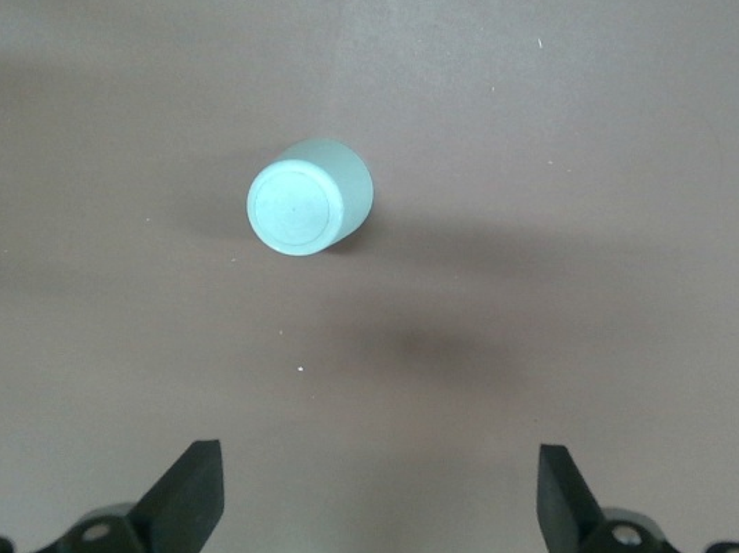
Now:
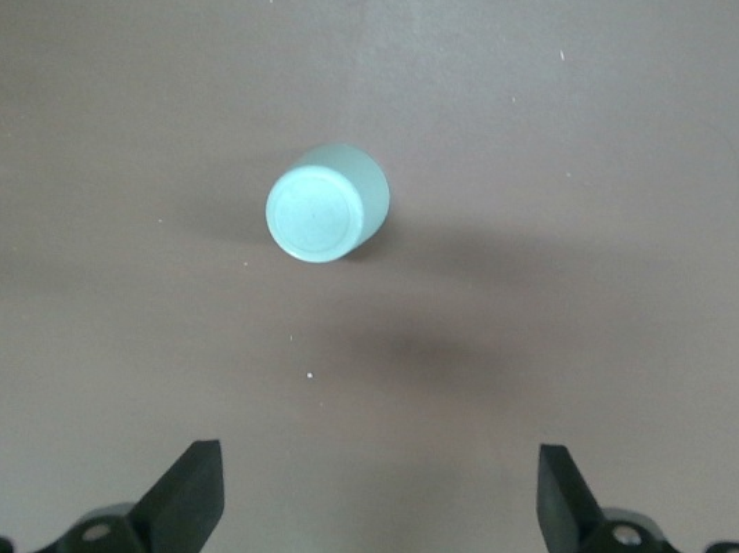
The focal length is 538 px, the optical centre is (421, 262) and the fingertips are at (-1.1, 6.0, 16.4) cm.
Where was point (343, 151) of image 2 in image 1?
[325, 145]
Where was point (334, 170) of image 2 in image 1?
[313, 164]
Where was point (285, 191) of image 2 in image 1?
[265, 185]
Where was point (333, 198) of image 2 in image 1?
[313, 192]
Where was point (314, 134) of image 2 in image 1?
[296, 129]
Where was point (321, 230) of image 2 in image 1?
[302, 223]
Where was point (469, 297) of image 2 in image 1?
[457, 289]
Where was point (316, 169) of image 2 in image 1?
[295, 163]
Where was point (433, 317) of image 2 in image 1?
[421, 309]
